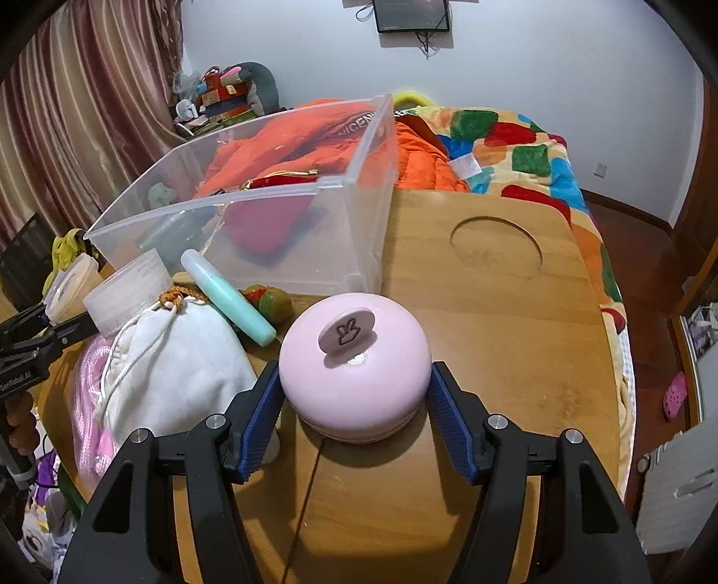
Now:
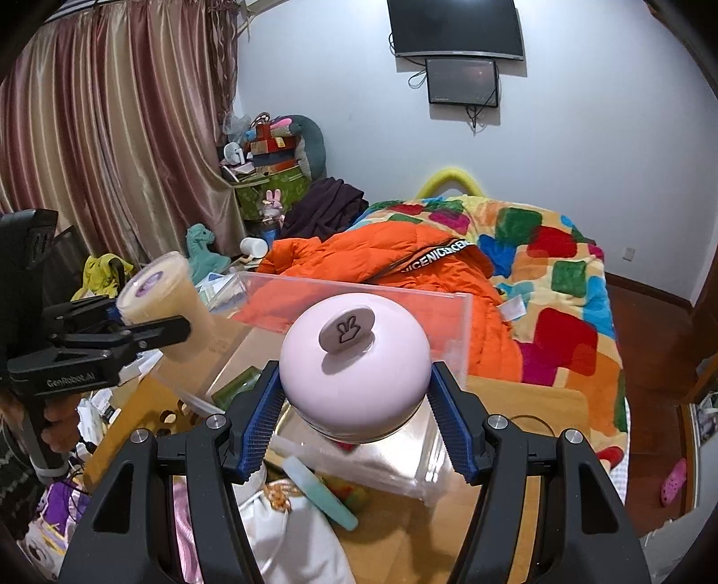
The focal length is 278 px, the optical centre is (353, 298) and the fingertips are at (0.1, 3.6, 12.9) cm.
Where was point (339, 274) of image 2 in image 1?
[273, 142]
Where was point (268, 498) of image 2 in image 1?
[160, 301]
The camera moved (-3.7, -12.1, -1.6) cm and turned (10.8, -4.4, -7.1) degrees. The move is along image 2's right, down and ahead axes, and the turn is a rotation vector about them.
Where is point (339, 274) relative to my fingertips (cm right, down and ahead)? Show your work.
Same point in image 1: (273, 142)
Lens distortion: too large to triangulate
Depth by eye: about 37.4 cm
Right of the camera = (x - centre x) * depth / focal length = (339 - 353) * 37.4 / 278 = -1.9 cm
Down from the camera = (y - centre y) * depth / focal length = (274 - 298) * 37.4 / 278 = -3.2 cm
Offset = (right, down, depth) - fingertips = (-1.9, -3.2, 37.4) - (0.1, 3.6, 12.9) = (-2.0, -6.8, 24.5) cm
Would closing now pinch that exact spot? no
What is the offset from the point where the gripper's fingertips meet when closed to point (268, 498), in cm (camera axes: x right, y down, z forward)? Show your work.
Same point in image 1: (160, 301)
Lens distortion: too large to triangulate
Depth by eye: about 14.4 cm
Right of the camera: about -5.7 cm
Down from the camera: about 13.4 cm
Offset = (right, down, depth) - fingertips = (-5.7, 13.4, 14.4) - (0.1, 3.6, 12.9) = (-5.8, 9.8, 1.5) cm
Would closing now pinch that exact spot? no
